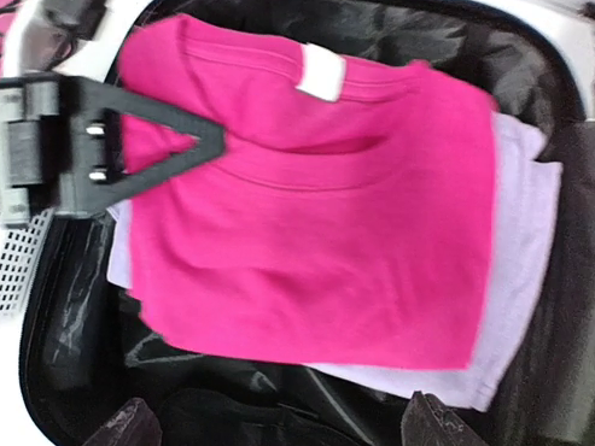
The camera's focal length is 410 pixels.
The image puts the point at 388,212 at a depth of 9.4 inches.
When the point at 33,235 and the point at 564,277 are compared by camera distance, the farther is the point at 33,235.
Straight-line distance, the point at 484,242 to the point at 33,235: 15.5 inches.
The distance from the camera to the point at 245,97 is 8.4 inches.
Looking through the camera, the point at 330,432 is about 11.9 inches away.
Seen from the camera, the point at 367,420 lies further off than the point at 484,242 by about 2.7 inches.
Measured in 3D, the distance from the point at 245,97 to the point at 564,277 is 9.4 inches.
